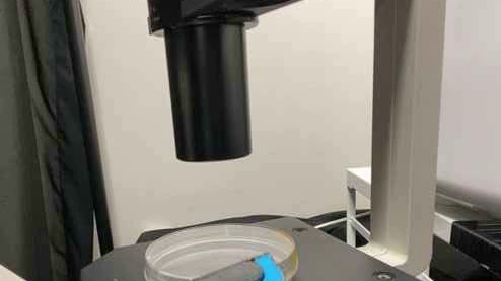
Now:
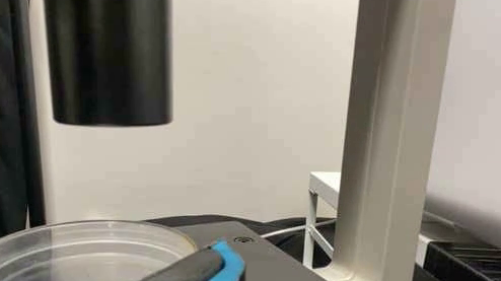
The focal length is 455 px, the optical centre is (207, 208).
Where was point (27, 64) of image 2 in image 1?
[87, 96]
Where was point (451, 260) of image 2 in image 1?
[471, 234]
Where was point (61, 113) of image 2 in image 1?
[183, 155]
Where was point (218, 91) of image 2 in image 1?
[255, 102]
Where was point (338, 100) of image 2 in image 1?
[368, 99]
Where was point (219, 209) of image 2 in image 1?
[264, 209]
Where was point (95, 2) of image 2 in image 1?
[205, 88]
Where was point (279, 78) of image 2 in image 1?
[311, 84]
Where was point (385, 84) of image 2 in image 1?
[397, 107]
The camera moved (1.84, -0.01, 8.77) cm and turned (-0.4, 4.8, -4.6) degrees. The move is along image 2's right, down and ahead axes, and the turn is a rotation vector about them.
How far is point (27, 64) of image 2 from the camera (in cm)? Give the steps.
In image 1: (87, 96)
Lens distortion: small
With the camera's turn undone = (87, 96) rotated by (0.4, -4.8, 4.6) degrees = (55, 79)
Disparity in x = 55 − 27 = 28 px
Pixels from centre = 55 − 207 = -152 px
Depth = (focal length × move right − pixels from centre × move ahead) / disparity = (455 × 1.84 − (-152) × 8.77) / 28 = (837.2 − (-1333.04)) / 28 = 2170.24 / 28 = 77.5 cm
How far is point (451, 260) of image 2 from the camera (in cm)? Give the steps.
In image 1: (471, 234)
Lens distortion: small
With the camera's turn undone = (471, 234) rotated by (0.4, -4.8, 4.6) degrees = (420, 248)
Disparity in x = 420 − 451 = -31 px
Pixels from centre = 420 − 207 = 213 px
Depth = (focal length × move right − pixels from centre × move ahead) / disparity = (455 × 1.84 − 213 × 8.77) / (-31) = (837.2 − 1868.01) / (-31) = -1030.81 / (-31) = 33.3 cm
